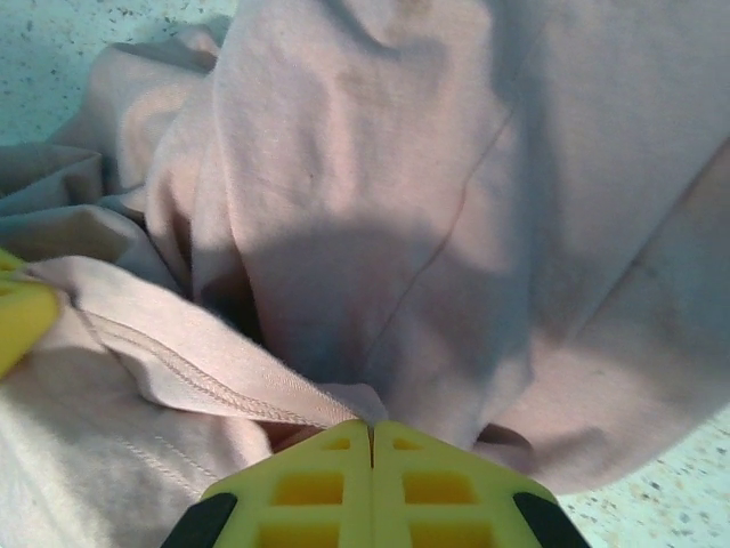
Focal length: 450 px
Which one's further back, the spot at (436, 69) or the spot at (179, 281)?
The spot at (179, 281)
The spot at (9, 419) — depth?
~13.6 cm
How far away does the spot at (245, 284) sit from the point where this was shot?
~15.6 cm
Camera distance of the spot at (670, 154)?
~12.2 cm
Length of the straight line joining the spot at (670, 154) and the spot at (436, 69)?
~7.0 cm
Camera distance of the spot at (308, 341)?
~15.6 cm
What is the distance between the camera and the spot at (561, 393)?
~14.4 cm
